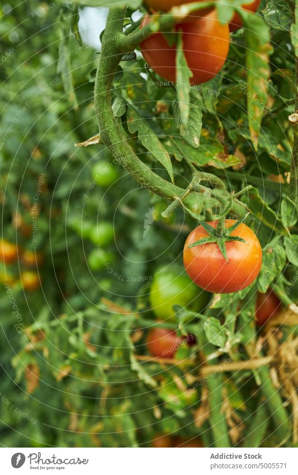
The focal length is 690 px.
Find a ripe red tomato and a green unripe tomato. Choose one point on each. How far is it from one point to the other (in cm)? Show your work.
Ripe red tomato: at (194, 49), depth: about 49.7 cm
Green unripe tomato: at (175, 292), depth: about 84.6 cm
Difference in the image plane: about 20.4 cm
Depth difference = 84.6 - 49.7 = 34.9 cm
Straight-line distance = sqrt(difference in the image plane^2 + depth difference^2) = sqrt(20.4^2 + 34.9^2) = 40.4 cm
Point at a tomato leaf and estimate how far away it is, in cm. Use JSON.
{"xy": [256, 70], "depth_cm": 48.4}
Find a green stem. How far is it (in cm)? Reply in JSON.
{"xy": [109, 119], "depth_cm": 53.6}
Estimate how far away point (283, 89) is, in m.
0.70
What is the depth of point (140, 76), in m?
0.70
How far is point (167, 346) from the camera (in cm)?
92.4
